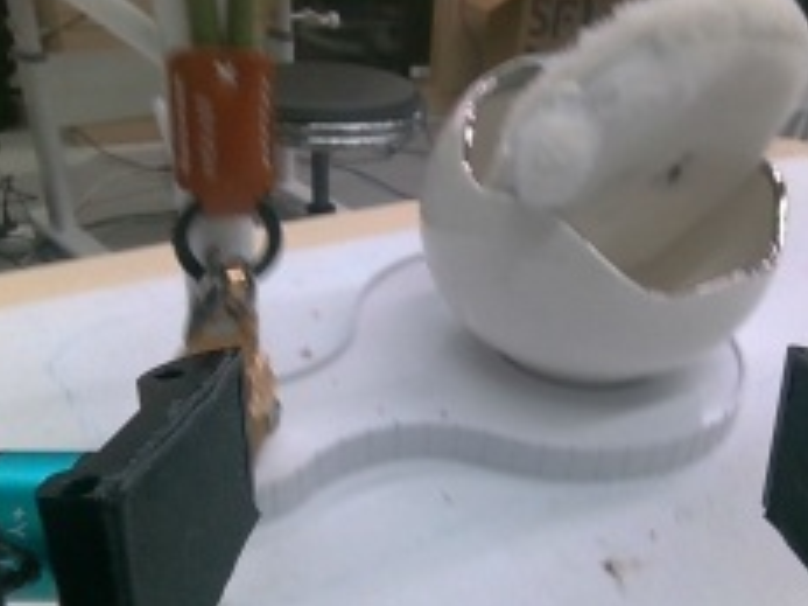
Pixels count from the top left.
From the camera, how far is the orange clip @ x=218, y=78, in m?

0.174 m

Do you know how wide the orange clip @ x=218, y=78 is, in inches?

0.9 in

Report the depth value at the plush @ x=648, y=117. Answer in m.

0.220 m

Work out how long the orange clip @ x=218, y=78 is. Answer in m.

0.040 m

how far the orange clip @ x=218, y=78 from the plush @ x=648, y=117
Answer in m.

0.121 m

